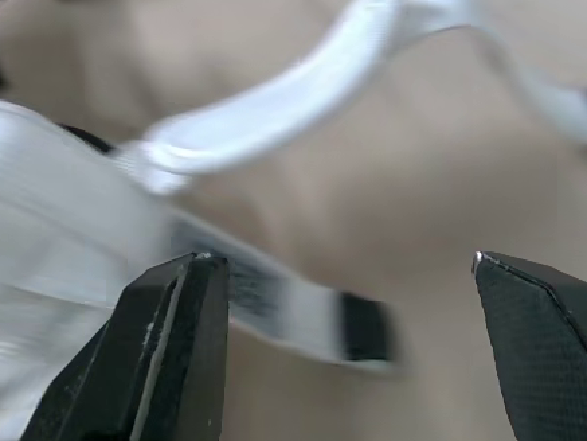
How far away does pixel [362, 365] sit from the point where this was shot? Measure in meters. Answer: 0.121m
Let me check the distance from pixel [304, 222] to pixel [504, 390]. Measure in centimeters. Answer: 7.9cm
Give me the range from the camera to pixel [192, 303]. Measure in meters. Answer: 0.075m
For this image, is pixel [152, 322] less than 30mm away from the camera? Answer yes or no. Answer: No
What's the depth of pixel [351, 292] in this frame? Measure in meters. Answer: 0.139m
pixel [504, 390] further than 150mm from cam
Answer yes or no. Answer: No
